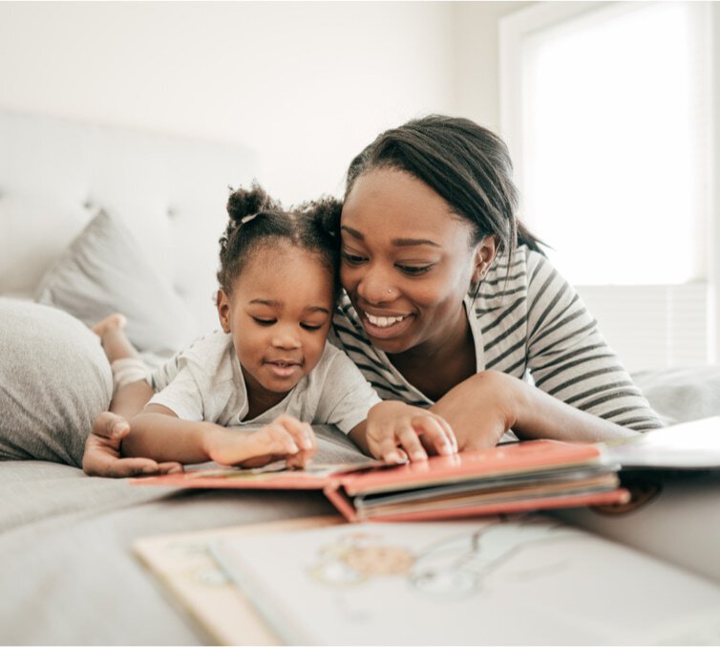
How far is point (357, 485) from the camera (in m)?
0.514
